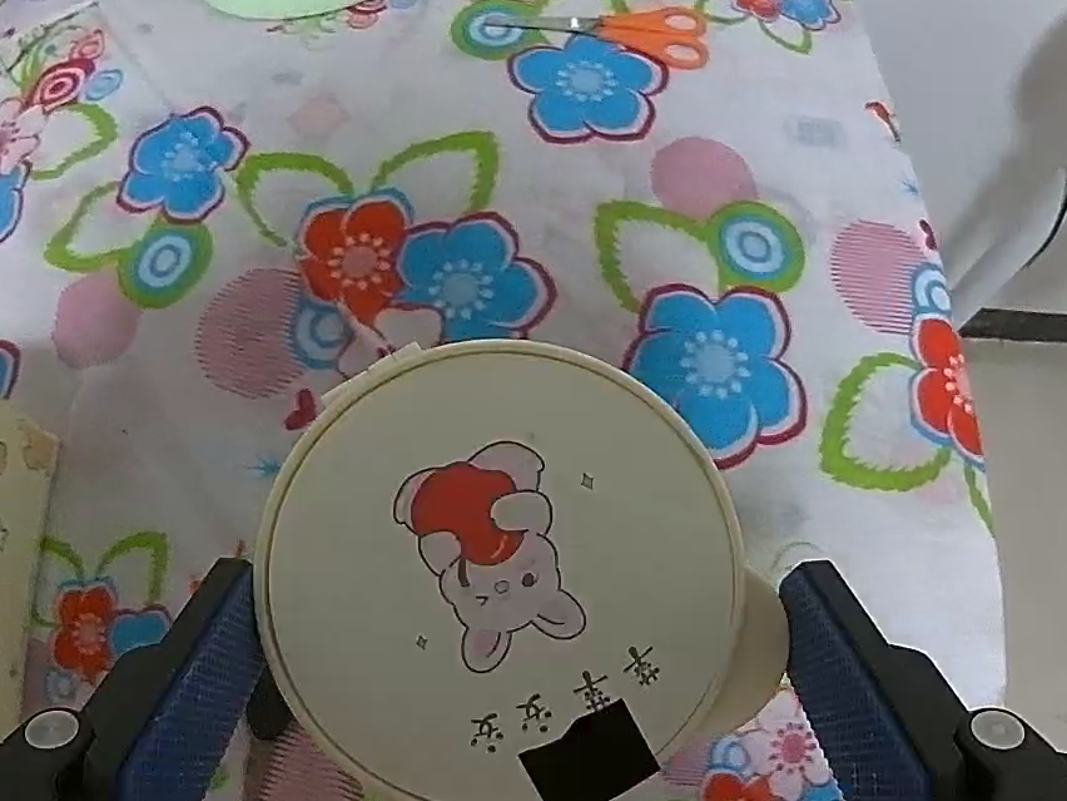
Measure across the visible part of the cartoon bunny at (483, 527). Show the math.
True span ≈ 2.6 cm
Endpoints: (457, 461), (522, 627)
Span in the image = sqrt((522 - 457)^2 + (627 - 461)^2) = 178 px
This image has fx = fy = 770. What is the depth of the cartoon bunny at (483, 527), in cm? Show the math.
Depth = focal length * true span / span in the image = 770 * 2.6 / 178 = 11.2 cm
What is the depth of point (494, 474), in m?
0.114
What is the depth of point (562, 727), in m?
0.104
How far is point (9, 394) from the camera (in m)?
0.314
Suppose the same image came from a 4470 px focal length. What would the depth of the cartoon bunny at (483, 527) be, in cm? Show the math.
Depth = focal length * true span / span in the image = 4470 * 2.6 / 178 = 65.3 cm
